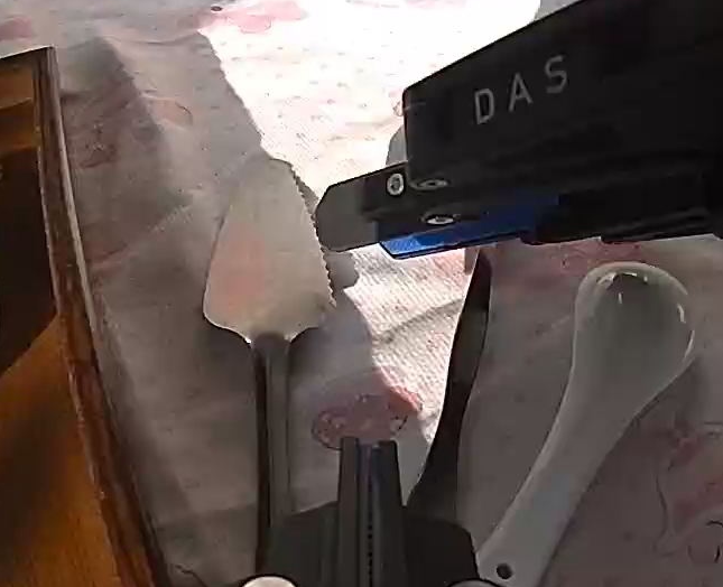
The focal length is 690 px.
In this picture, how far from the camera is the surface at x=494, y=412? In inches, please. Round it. The surface at x=494, y=412 lies at roughly 7 in from the camera.
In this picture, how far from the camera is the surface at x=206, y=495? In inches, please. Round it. The surface at x=206, y=495 lies at roughly 6 in from the camera.
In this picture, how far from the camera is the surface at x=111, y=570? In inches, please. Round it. The surface at x=111, y=570 lies at roughly 5 in from the camera.
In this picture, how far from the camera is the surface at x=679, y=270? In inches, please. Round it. The surface at x=679, y=270 lies at roughly 9 in from the camera.
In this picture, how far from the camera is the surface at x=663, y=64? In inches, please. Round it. The surface at x=663, y=64 lies at roughly 3 in from the camera.
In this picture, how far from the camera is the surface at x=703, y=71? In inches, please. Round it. The surface at x=703, y=71 lies at roughly 3 in from the camera.
